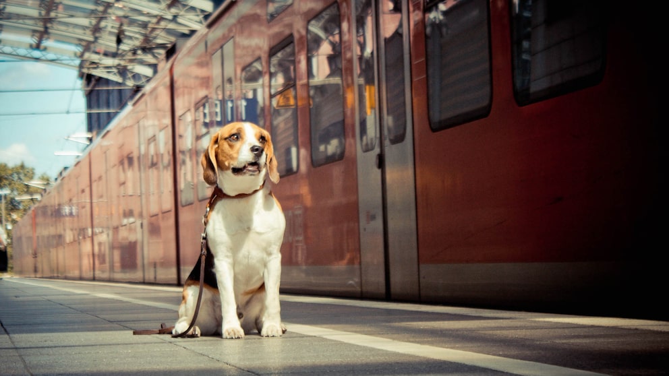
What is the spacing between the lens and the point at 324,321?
6707 millimetres

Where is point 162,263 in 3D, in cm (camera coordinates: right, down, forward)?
(-331, 146, 1814)

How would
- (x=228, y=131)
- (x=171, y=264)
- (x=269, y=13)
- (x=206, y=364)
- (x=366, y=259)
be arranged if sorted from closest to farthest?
(x=206, y=364)
(x=228, y=131)
(x=366, y=259)
(x=269, y=13)
(x=171, y=264)

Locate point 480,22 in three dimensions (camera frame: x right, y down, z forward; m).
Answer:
(1.08, -1.22, 6.97)

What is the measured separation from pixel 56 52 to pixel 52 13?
597cm

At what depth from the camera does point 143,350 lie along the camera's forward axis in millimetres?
4816

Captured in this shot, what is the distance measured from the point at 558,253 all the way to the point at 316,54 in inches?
194

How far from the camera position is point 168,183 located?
57.7ft

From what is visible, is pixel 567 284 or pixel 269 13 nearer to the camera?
pixel 567 284

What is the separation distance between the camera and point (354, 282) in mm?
9422

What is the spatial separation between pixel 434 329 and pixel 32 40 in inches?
1365

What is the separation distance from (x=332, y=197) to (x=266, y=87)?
8.28 ft

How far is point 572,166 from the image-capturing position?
19.3 feet

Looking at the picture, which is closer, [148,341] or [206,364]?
[206,364]

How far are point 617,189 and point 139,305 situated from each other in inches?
237

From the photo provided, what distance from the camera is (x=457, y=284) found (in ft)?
24.4

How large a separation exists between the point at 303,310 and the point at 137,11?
24866 millimetres

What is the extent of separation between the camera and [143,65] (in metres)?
36.8

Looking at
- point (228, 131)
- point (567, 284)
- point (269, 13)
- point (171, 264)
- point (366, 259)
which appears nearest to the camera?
point (228, 131)

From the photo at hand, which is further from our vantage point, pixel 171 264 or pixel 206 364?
pixel 171 264

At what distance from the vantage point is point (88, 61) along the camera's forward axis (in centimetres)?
3875

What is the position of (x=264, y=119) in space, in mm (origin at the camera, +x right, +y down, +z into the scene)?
(-900, -875, 12070)

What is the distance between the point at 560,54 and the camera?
593cm
